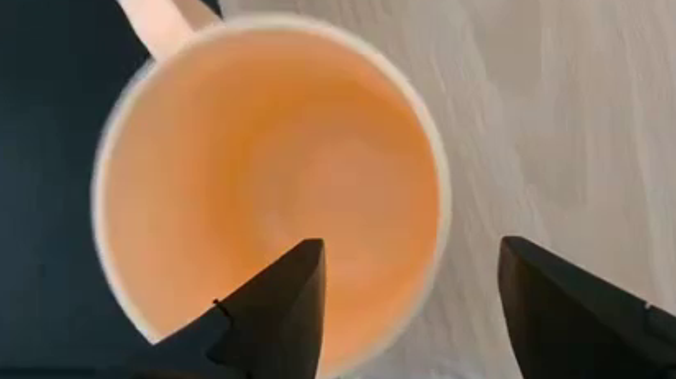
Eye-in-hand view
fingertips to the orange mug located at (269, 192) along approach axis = 7.4 centimeters.
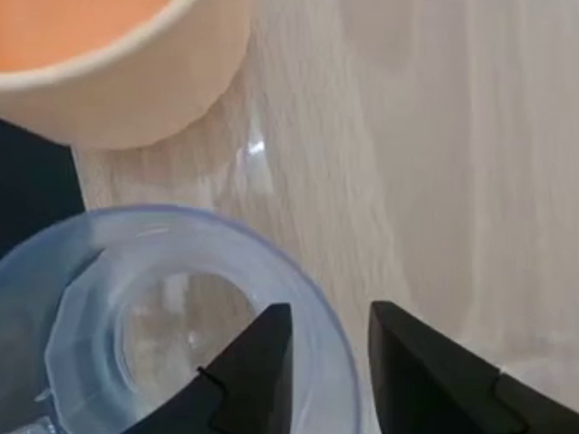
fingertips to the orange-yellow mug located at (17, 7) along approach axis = 8.2 centimeters.
